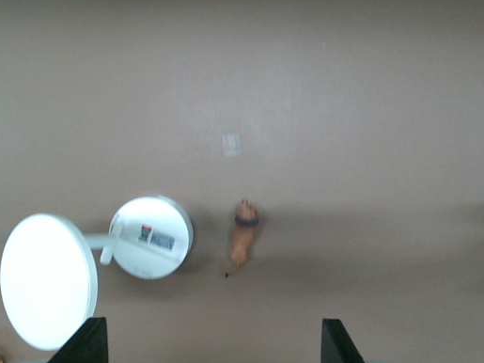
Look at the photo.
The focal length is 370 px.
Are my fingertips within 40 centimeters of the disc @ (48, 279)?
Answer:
Yes.
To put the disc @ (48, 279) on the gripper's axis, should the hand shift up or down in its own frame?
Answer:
Down.
